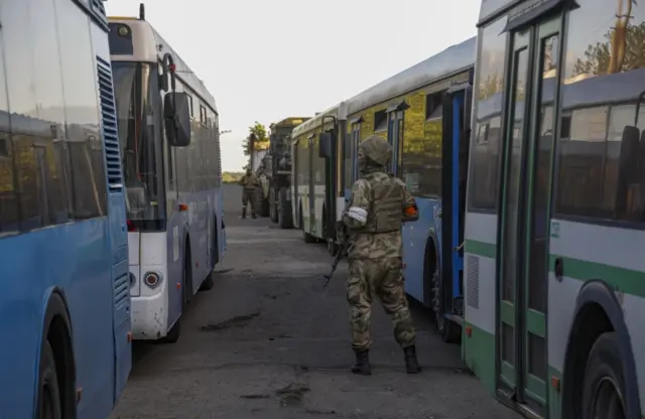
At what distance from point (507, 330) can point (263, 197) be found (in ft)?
131

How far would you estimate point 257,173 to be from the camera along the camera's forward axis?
160 ft

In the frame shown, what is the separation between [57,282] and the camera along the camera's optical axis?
557cm

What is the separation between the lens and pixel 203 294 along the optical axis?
1792 cm

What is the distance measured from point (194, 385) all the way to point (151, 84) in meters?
2.74

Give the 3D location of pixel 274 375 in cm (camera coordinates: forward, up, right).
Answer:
(1076, -140, -40)

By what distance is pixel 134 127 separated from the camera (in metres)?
11.1

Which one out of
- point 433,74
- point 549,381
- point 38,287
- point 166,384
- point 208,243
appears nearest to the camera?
point 38,287

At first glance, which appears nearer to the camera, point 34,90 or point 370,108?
point 34,90

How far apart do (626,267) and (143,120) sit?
6864 millimetres

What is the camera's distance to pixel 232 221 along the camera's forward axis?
145ft

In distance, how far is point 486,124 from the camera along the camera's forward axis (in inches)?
323

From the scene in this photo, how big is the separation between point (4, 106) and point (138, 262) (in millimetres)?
6456

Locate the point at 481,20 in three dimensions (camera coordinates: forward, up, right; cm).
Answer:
(849, 126, 106)

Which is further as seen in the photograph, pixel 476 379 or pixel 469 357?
pixel 476 379

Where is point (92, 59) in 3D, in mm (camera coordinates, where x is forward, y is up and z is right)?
(7516, 884, -1361)

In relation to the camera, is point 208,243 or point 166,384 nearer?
point 166,384

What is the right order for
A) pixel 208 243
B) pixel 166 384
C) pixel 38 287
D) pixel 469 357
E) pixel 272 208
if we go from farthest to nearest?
pixel 272 208
pixel 208 243
pixel 166 384
pixel 469 357
pixel 38 287

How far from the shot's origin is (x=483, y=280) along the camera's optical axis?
26.3 ft

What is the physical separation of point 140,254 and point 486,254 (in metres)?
4.04

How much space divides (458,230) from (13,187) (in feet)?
25.3

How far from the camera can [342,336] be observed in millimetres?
13289

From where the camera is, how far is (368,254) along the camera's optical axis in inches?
422
